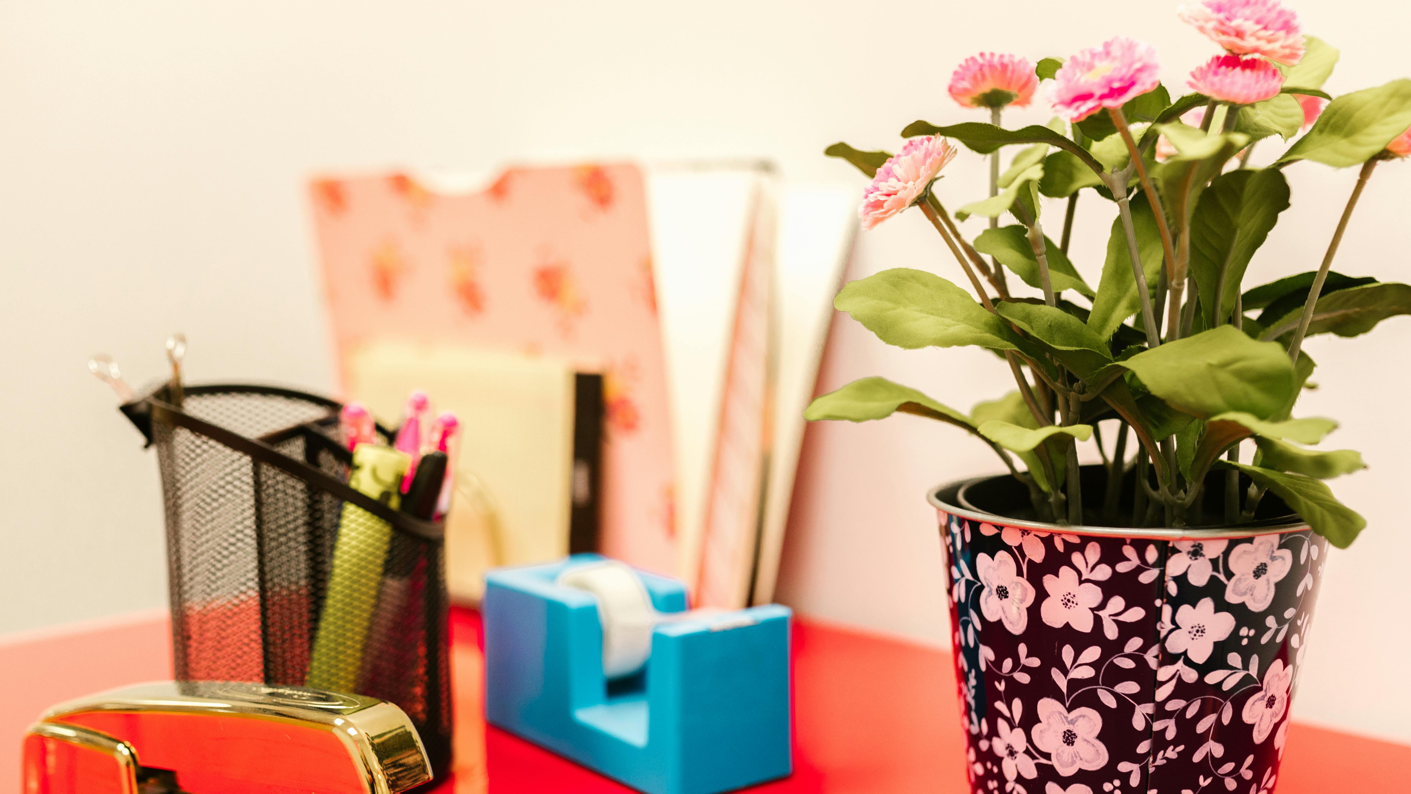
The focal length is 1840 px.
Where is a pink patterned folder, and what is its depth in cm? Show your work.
Position in the image: (520, 304)
Opposite edges: (341, 178), (673, 460)
Size in the image = sqrt((673 - 341)^2 + (460 - 178)^2) = 436 px
True size ≈ 19.1 cm
Distance from the camera = focal length * true size / size in the image = 1840 * 19.1 / 436 = 80.6 cm
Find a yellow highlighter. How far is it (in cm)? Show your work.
Position in the image: (355, 569)
Opposite edges: (328, 688), (384, 446)
Size in the image = sqrt((384 - 328)^2 + (688 - 446)^2) = 248 px
True size ≈ 8.1 cm
Distance from the camera = focal length * true size / size in the image = 1840 * 8.1 / 248 = 60.1 cm
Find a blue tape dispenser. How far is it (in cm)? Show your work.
Position in the image: (638, 677)
Opposite edges: (482, 617), (791, 733)
Size in the image = sqrt((791 - 482)^2 + (733 - 617)^2) = 330 px
True size ≈ 11.1 cm
Distance from the camera = focal length * true size / size in the image = 1840 * 11.1 / 330 = 61.9 cm
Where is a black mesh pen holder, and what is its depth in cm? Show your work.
Position in the image: (297, 554)
Opposite edges: (157, 388), (449, 770)
Size in the image = sqrt((449 - 157)^2 + (770 - 388)^2) = 481 px
True size ≈ 15.7 cm
Distance from the camera = focal length * true size / size in the image = 1840 * 15.7 / 481 = 60.1 cm
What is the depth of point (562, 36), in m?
0.838
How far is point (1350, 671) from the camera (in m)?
0.630
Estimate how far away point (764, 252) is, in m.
0.733
